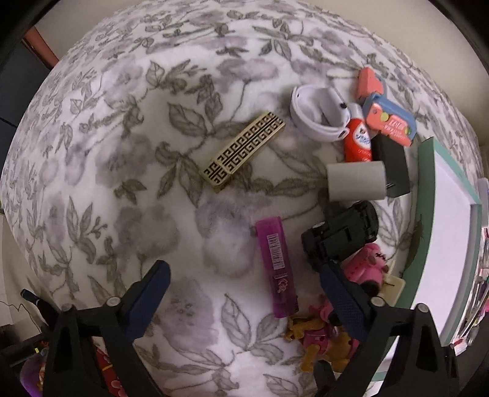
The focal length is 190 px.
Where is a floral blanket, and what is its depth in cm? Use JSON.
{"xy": [104, 192], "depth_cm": 14.9}
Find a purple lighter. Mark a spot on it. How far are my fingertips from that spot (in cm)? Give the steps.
Where the fingertips would meet: at (243, 258), depth ≈ 13.1 cm
Purple lighter: at (274, 251), depth ≈ 13.5 cm
Ahead = object depth − fingertip depth = 13.5 − 13.1 = 0.4 cm
Right of the fingertips ≈ 2.3 cm
Down from the fingertips ≈ -0.4 cm
Straight-line distance = √(ahead² + right² + down²) = √(0.4² + 2.3² + (-0.4)²) = 2.4 cm
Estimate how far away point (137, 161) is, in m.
0.152
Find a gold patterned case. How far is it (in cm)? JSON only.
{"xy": [269, 124], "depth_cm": 14.1}
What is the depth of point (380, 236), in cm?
14.6
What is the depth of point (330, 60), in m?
0.168
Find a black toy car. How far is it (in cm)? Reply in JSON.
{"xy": [342, 234], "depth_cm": 11.7}
